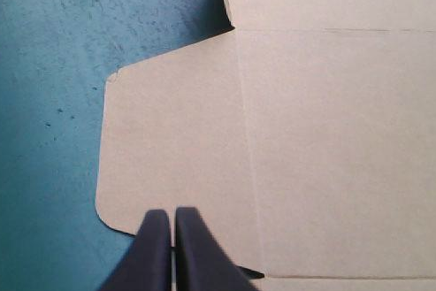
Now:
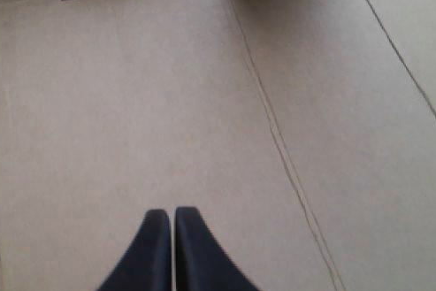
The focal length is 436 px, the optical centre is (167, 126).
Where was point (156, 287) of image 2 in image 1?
on the gripper
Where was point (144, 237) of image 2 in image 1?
on the gripper
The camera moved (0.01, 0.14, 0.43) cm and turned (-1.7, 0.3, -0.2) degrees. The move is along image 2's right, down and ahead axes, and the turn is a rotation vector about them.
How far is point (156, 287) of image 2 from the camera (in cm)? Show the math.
Match in image 1: it moves with the camera, so can't triangulate
Depth by eye ≈ 7.9 cm
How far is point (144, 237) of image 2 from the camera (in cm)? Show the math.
Match in image 1: it moves with the camera, so can't triangulate
Depth by eye ≈ 10.0 cm
